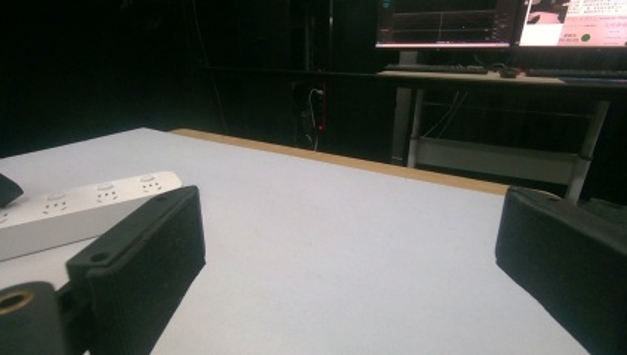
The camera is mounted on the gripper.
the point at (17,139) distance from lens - 1.12 metres
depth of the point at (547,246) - 0.07 metres
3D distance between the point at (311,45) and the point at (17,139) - 1.57 metres
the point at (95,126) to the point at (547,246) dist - 1.61 metres
